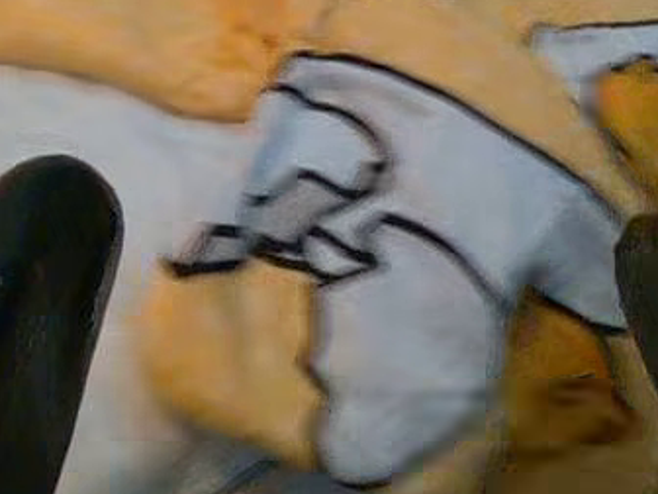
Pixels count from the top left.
camera-to-pixel (570,146) distance (centimetres)	38.8
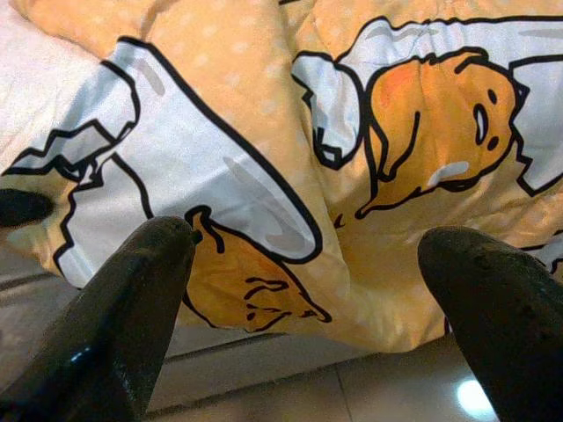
camera-to-pixel (81,217) distance (centimetres)	24.5
